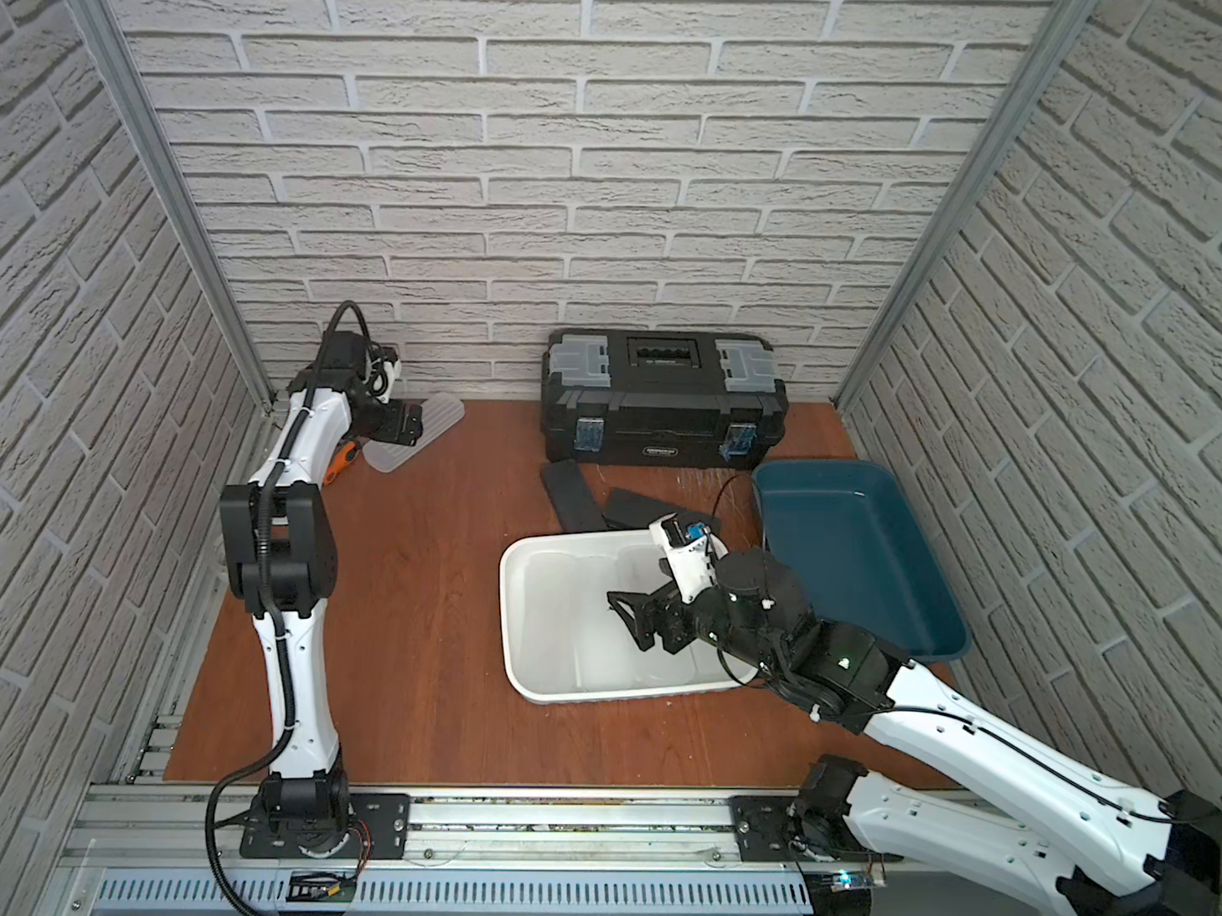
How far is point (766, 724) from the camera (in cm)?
84.3
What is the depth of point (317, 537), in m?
0.596
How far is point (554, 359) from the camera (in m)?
1.057
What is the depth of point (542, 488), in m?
1.086
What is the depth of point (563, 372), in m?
1.027
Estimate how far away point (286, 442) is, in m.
0.643
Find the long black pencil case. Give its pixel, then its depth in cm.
(575, 511), 104.3 cm
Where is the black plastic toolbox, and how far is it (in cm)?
(625, 397), 99.4 cm
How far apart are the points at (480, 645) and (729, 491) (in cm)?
52.4
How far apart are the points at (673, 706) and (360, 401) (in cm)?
60.5
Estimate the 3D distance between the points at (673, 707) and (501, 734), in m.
0.245
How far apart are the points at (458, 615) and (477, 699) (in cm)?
13.1
